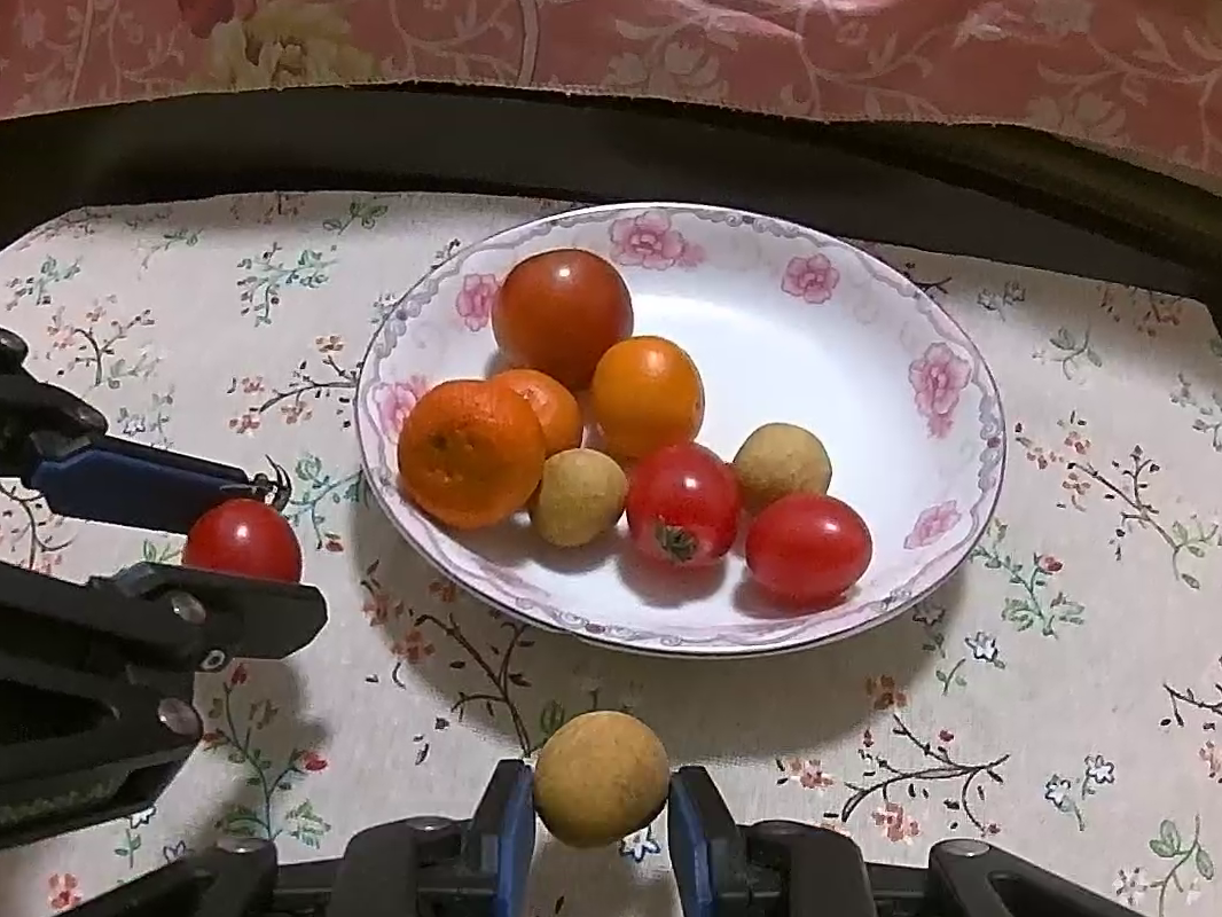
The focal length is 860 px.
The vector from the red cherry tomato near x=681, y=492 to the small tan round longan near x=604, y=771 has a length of 8.3 centimeters.
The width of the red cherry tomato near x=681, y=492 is 2.6 centimeters.
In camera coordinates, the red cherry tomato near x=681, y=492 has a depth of 20.1 centimeters.
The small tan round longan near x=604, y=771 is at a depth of 14.0 centimeters.
